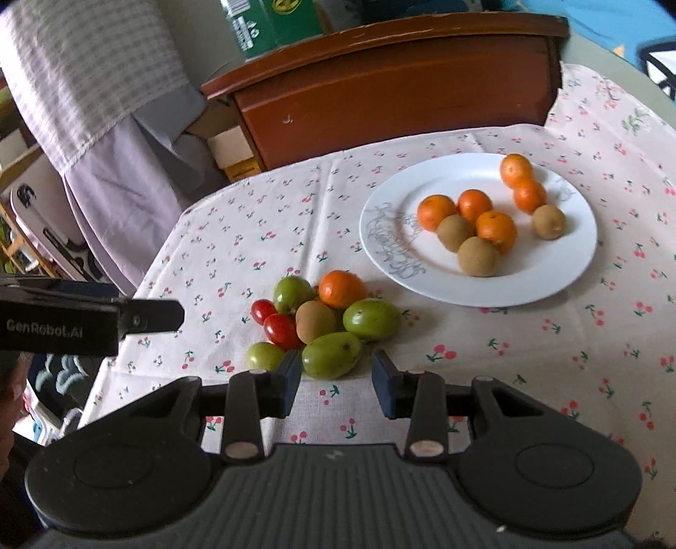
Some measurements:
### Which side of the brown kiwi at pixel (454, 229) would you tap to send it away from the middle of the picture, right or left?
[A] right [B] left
[B]

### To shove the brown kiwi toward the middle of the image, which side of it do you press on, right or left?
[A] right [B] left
[A]

